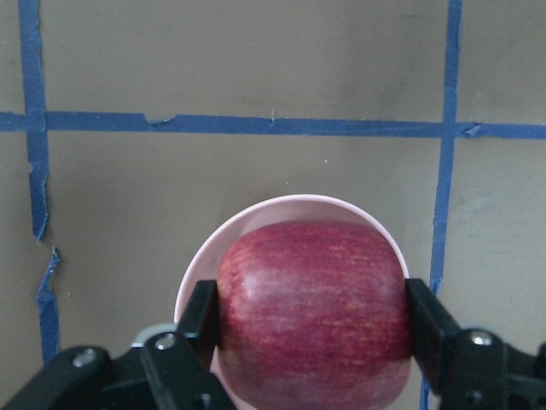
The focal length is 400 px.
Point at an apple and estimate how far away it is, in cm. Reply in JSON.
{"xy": [313, 302], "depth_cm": 13.1}
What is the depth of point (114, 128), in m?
0.215
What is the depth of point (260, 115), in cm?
23.2
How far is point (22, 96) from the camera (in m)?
0.203
